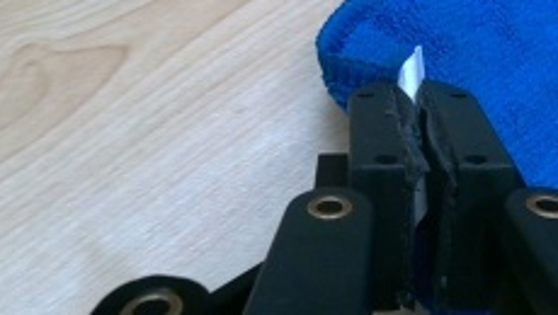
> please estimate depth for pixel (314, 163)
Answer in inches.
about 4.9 inches
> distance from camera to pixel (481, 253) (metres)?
about 0.083 metres
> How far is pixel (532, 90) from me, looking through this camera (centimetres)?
about 12.0 centimetres
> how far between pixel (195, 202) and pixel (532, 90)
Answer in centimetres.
about 8.4 centimetres
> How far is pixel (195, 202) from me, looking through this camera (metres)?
about 0.124 metres
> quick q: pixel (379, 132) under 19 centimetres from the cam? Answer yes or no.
yes
